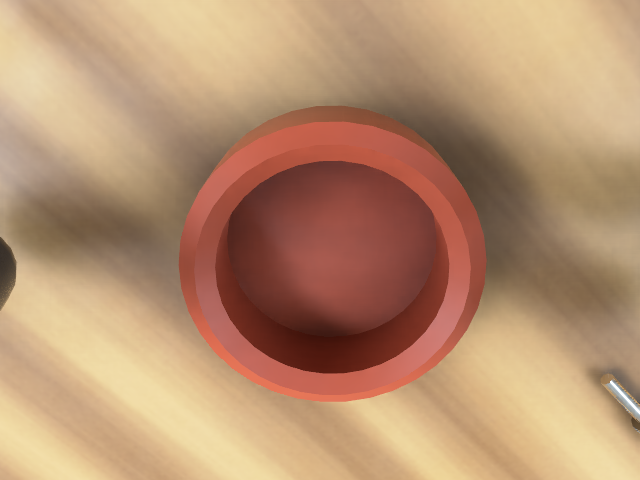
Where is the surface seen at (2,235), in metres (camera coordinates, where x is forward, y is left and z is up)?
(0.172, 0.090, 0.001)

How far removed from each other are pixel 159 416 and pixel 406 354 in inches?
3.40

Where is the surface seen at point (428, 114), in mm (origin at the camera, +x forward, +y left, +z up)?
(157, -28, 33)

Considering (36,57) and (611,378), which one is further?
(611,378)

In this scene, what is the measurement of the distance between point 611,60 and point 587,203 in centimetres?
3.8

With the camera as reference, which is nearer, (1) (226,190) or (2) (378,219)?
(1) (226,190)

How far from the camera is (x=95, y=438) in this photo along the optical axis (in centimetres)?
19.7

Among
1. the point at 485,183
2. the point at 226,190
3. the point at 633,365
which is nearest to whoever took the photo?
the point at 226,190

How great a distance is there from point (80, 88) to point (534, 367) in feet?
0.50

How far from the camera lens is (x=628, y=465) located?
0.20 metres

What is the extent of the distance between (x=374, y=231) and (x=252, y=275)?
0.120ft

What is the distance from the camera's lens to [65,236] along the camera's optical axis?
0.17 m

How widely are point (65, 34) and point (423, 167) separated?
0.10m

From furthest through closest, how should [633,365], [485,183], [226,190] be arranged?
[633,365] → [485,183] → [226,190]

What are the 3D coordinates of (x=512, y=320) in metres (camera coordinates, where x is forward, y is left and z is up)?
(0.179, -0.057, -0.024)

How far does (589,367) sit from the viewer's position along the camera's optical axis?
0.18m

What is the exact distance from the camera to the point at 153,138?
0.16 meters

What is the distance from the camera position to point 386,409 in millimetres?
192

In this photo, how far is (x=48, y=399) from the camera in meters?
0.19

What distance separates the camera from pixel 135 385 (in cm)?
19.0

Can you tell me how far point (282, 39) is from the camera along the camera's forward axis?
0.496 ft

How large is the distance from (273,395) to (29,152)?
100mm
